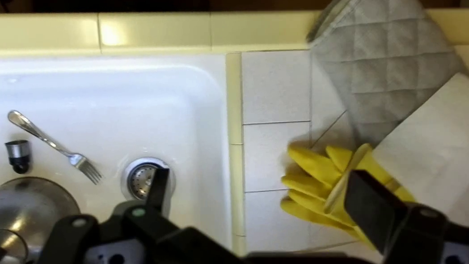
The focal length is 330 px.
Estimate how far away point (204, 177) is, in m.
0.626
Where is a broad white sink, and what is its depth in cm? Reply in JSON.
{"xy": [85, 92], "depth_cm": 61.7}
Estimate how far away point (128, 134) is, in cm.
64.8
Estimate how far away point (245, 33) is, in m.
0.424
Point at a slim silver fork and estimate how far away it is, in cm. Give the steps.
Pixel: (51, 141)
Opposite edges: (9, 111), (101, 178)
Size in the image = √((101 - 9)² + (178 - 111)²) = 114 px
True size ≈ 21.2 cm
Depth = focal length · true size / size in the image = 330 · 21.2 / 114 = 61.4 cm
